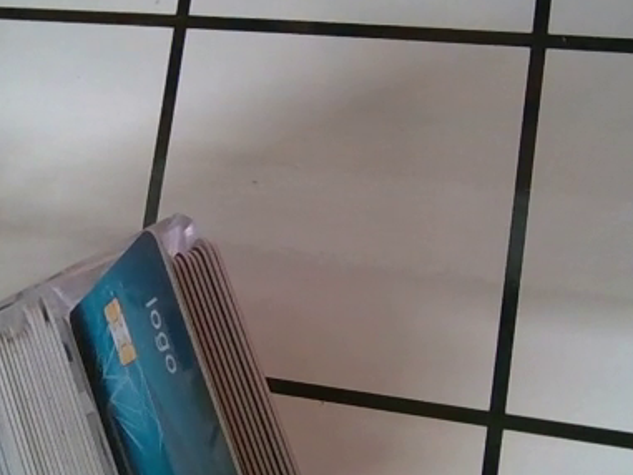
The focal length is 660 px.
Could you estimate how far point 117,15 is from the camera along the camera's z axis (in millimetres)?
197

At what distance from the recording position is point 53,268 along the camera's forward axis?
7.36 inches

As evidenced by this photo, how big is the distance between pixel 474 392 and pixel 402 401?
1.8 cm

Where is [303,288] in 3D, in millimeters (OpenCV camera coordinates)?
(-4, 14, 178)

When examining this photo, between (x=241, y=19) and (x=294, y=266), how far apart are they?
7.3 cm

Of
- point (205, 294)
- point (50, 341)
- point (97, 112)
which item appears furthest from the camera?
point (97, 112)

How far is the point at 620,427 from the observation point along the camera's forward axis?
0.164 m

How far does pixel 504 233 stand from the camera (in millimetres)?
174

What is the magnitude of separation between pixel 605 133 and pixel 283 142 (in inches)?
3.31

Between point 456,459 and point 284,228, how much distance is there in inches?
2.97

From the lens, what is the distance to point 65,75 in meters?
0.195

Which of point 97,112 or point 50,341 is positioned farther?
point 97,112

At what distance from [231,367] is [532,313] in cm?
10.2

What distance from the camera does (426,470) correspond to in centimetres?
16.7

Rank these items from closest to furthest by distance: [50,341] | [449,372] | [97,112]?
1. [50,341]
2. [449,372]
3. [97,112]

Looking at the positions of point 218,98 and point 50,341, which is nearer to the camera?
point 50,341

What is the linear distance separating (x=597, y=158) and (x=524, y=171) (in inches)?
0.72

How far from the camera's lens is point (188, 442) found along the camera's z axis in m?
0.097

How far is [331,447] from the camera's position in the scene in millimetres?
170

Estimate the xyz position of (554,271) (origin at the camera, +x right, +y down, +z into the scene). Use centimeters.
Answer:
(6.0, 0.9, 17.1)

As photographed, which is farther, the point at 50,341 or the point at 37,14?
the point at 37,14

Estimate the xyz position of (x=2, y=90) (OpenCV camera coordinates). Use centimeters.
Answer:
(-9.6, -4.5, 19.7)

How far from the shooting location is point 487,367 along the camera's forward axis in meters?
0.169
